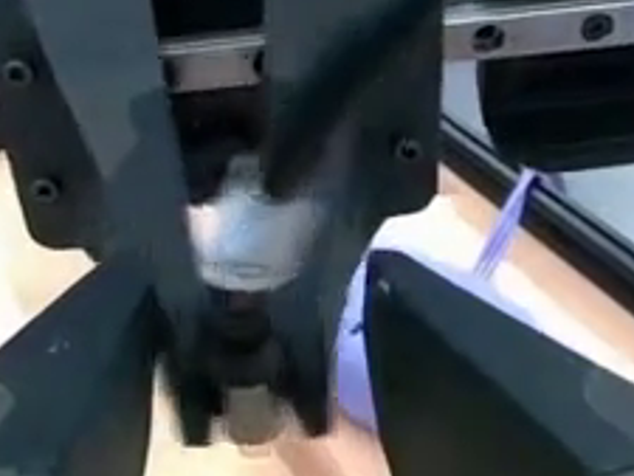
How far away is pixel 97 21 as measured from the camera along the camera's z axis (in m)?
0.14

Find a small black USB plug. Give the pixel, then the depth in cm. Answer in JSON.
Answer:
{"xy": [238, 378], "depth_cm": 10.7}

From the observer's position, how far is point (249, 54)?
0.16 metres

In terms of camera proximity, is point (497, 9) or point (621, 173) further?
point (621, 173)

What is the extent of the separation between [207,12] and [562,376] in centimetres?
10.8

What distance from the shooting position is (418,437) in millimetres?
92

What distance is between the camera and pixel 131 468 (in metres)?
0.09

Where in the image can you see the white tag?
(249, 240)

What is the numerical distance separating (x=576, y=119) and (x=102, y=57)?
0.331ft

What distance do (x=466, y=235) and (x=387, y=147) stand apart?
33.5cm

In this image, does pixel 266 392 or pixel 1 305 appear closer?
pixel 266 392

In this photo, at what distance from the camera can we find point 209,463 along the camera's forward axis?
13.43 inches

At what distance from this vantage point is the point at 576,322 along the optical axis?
456mm

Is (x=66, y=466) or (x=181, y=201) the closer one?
(x=66, y=466)

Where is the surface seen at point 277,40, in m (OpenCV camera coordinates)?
(-0.006, -0.031, 0.144)

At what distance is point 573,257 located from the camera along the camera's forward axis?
494 millimetres

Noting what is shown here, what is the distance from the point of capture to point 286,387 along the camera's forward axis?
0.11 meters

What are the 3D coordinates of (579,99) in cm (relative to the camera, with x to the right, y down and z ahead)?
(5.3, -2.9, 19.8)

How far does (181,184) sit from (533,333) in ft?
0.20
